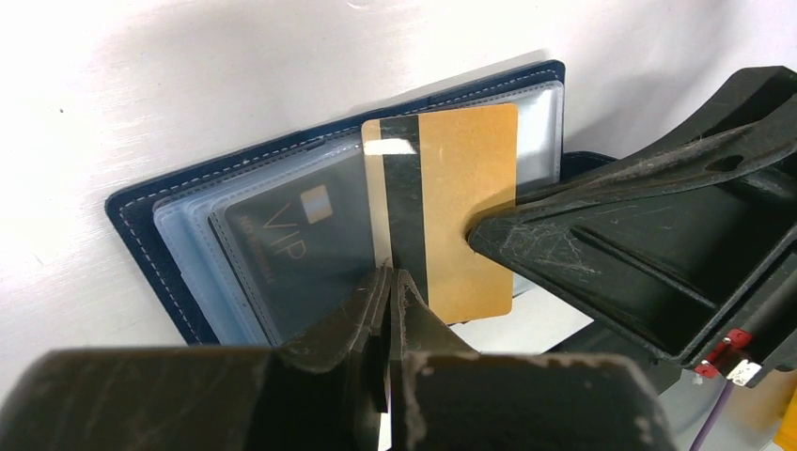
Which half of the photo would a careless crop have to discard to lose the part of the card holder at <167, 211>, left or right?

left

Was the camera aimed too far right to have the card holder at <167, 211> centred?

yes

